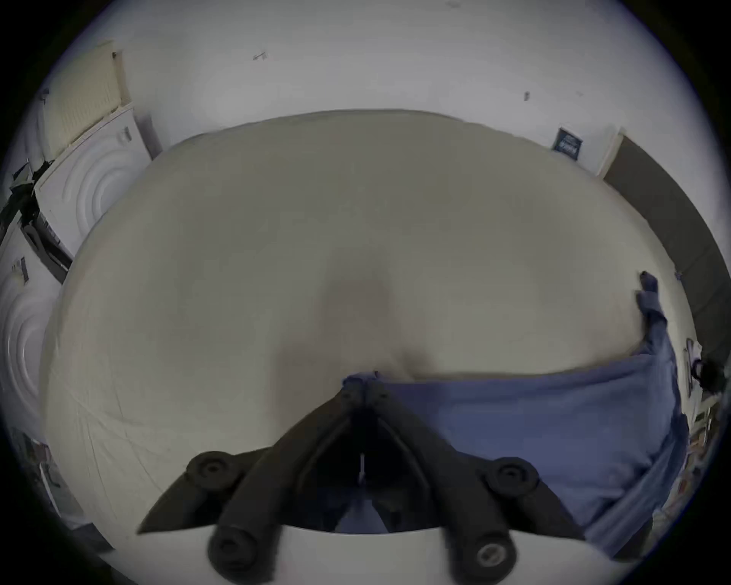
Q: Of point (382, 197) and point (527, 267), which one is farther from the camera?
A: Point (382, 197)
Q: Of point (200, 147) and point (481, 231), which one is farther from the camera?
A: Point (200, 147)
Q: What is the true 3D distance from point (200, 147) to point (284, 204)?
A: About 60.5 cm
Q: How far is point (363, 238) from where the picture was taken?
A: About 19.4 cm
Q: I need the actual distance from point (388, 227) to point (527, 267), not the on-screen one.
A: About 15.1 cm
